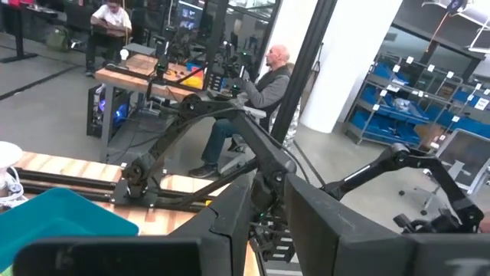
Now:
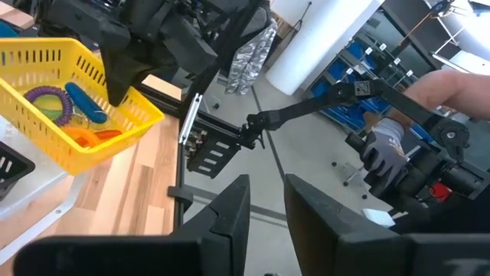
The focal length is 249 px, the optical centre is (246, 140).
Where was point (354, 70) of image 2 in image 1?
[388, 91]
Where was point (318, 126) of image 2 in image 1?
[369, 154]
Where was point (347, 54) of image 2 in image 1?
[375, 78]
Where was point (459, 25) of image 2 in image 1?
[485, 12]
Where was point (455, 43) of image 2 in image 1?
[489, 29]
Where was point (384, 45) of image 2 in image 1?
[411, 58]
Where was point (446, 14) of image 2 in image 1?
[467, 8]
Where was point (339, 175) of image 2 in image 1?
[412, 203]
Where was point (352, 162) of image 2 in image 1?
[422, 185]
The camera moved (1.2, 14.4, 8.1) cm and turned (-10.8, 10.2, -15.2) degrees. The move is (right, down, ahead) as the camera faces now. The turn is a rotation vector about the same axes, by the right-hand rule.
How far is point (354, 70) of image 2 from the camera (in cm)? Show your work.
Match in image 1: (388, 91)
Lens distortion: small
Without the rotation = (388, 91) rotated by (10.8, -10.2, 15.2) degrees = (352, 79)
Parallax in y = 79 - 70 = 9 px, too small to triangulate
Estimated depth: about 504.8 cm
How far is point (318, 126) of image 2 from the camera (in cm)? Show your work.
Match in image 1: (369, 154)
Lens distortion: small
Without the rotation = (369, 154) rotated by (10.8, -10.2, 15.2) degrees = (317, 132)
Parallax in y = 132 - 126 = 6 px, too small to triangulate
Estimated depth: about 502.7 cm
